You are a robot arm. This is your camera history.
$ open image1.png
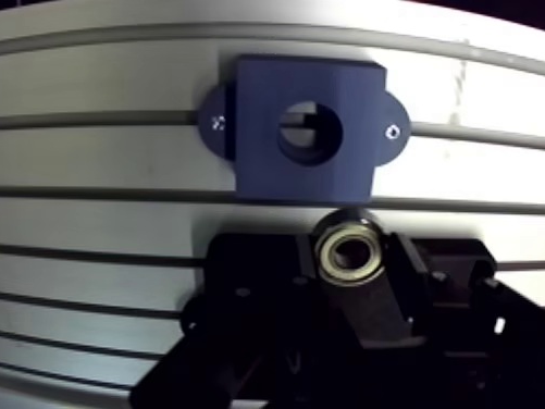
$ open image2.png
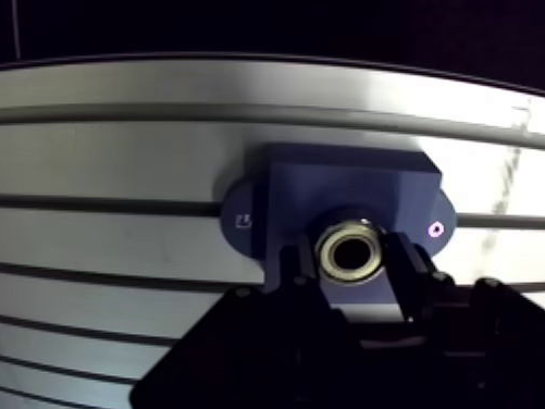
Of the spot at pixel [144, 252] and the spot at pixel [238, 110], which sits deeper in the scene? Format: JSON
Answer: {"result": "spot at pixel [144, 252]"}
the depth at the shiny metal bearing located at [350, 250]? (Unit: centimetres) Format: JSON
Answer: {"result_cm": 17.7}
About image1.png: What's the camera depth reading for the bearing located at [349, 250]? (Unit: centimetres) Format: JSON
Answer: {"result_cm": 17.9}
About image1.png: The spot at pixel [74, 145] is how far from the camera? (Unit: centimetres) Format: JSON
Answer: {"result_cm": 23.9}
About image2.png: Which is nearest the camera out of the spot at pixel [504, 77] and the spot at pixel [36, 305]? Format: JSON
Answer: {"result": "spot at pixel [504, 77]"}
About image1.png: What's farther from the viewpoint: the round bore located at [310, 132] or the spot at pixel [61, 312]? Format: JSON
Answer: {"result": "spot at pixel [61, 312]"}
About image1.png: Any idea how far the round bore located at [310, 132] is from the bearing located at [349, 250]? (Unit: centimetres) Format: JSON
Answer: {"result_cm": 8.5}
